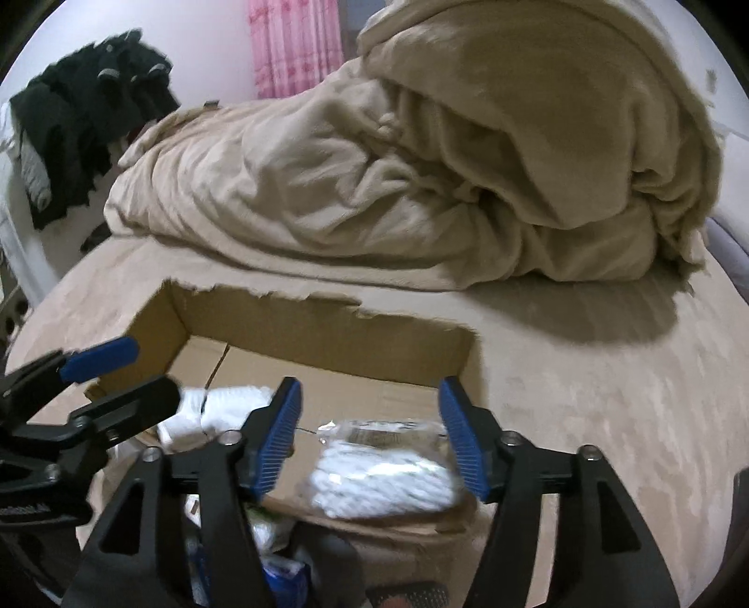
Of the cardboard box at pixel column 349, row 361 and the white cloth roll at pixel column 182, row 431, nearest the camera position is the white cloth roll.
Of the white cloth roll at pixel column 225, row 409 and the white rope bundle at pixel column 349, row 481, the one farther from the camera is the white cloth roll.
